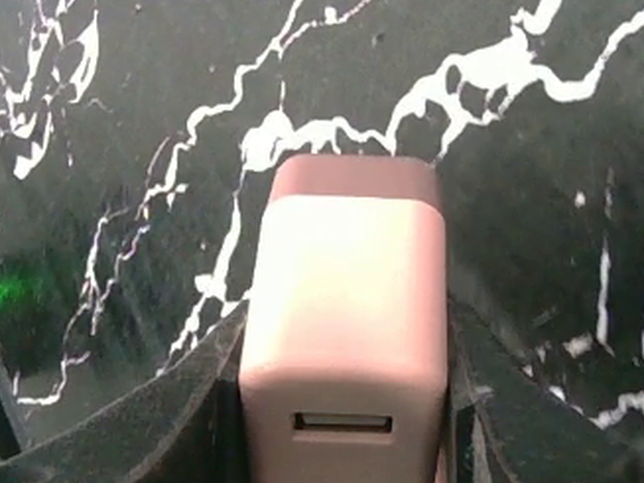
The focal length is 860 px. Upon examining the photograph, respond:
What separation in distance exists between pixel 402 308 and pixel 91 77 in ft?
0.618

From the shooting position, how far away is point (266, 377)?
111 millimetres

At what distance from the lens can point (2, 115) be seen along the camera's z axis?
1.052ft

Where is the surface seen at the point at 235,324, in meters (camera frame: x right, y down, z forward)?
(-0.013, 0.012, 0.131)

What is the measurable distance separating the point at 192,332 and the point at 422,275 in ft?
0.474

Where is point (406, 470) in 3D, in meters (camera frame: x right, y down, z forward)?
(0.012, 0.031, 0.117)

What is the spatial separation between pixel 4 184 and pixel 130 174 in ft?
0.281

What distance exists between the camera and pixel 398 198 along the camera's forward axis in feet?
0.428

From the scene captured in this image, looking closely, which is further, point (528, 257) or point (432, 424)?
point (528, 257)

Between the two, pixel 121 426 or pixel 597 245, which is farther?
pixel 597 245

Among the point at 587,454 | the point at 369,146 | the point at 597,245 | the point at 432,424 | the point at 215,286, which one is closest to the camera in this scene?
the point at 587,454

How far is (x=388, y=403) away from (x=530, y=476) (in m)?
0.039

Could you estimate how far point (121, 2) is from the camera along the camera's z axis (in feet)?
0.838

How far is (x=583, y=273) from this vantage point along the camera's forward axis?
158 millimetres

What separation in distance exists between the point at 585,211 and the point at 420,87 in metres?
0.046

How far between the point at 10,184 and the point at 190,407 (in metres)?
0.248

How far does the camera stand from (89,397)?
30.2cm

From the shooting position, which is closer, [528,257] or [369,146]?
[528,257]

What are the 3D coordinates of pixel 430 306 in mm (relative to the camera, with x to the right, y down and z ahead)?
(15, 9, 116)

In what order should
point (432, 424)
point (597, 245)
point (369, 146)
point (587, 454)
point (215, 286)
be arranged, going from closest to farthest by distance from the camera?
point (587, 454)
point (432, 424)
point (597, 245)
point (369, 146)
point (215, 286)

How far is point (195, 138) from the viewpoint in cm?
23.8

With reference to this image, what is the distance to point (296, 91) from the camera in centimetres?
20.7

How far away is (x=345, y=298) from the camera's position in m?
0.117
